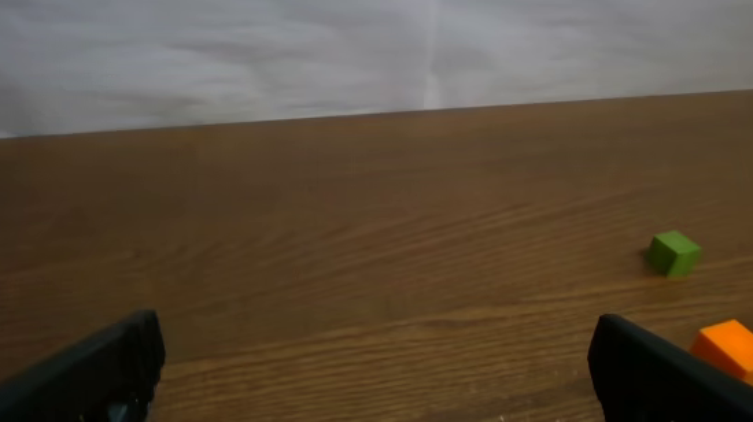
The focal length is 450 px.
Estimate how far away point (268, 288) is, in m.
0.35
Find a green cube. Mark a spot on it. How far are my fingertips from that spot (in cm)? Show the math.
Where the fingertips would meet: pixel (371, 340), depth ≈ 9.6 cm
Green cube: pixel (674, 251), depth ≈ 36.9 cm
Forward = object depth − fingertip depth = 36.9 − 9.6 = 27.3 cm
Right of the fingertips ≈ 25.4 cm
Down from the fingertips ≈ 2.7 cm
Distance = √(forward² + right² + down²) = √(27.3² + 25.4² + 2.7²) = 37.4 cm
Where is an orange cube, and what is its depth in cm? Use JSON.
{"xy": [728, 347], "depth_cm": 22.5}
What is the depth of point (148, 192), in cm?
46.4
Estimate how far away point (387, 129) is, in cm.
62.2
